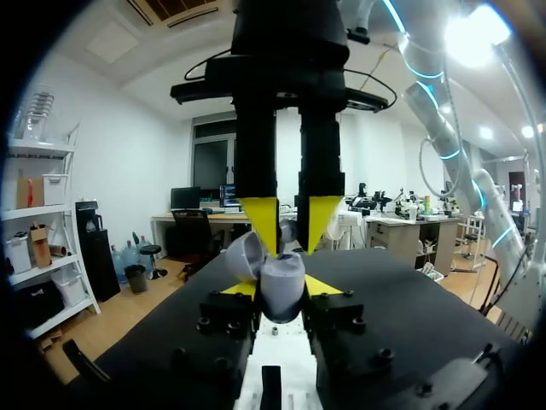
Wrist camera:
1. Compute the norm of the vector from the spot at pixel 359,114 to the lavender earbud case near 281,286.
I'd say 337 centimeters.
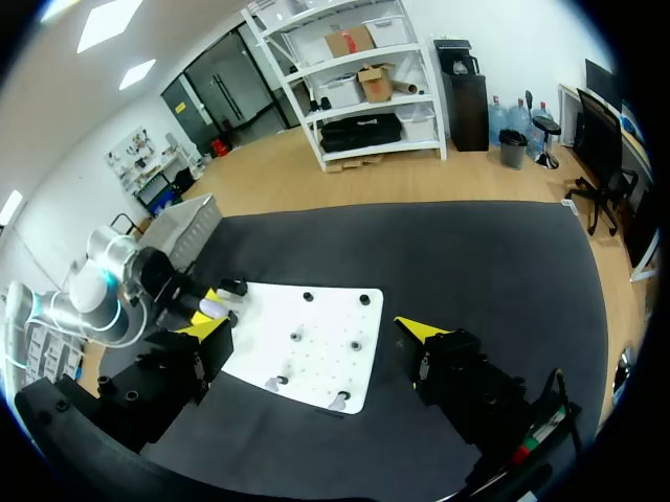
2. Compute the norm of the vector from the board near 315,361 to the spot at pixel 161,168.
I'd say 437 centimeters.
